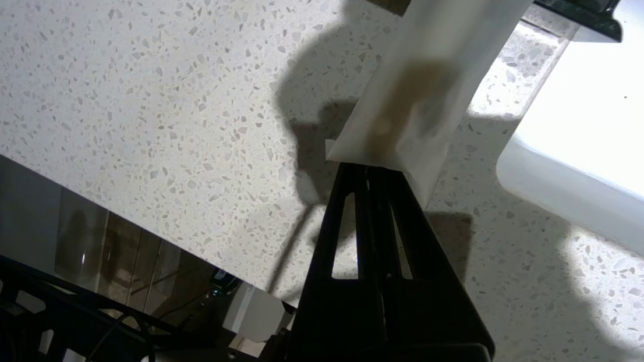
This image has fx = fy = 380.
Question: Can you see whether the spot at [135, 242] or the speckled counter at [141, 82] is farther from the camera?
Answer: the spot at [135, 242]

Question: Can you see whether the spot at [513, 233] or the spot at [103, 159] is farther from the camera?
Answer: the spot at [103, 159]

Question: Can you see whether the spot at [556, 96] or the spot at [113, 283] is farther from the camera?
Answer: the spot at [113, 283]

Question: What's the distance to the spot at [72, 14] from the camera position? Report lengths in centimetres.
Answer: roughly 22.4 cm

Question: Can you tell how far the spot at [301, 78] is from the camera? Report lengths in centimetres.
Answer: roughly 19.9 cm

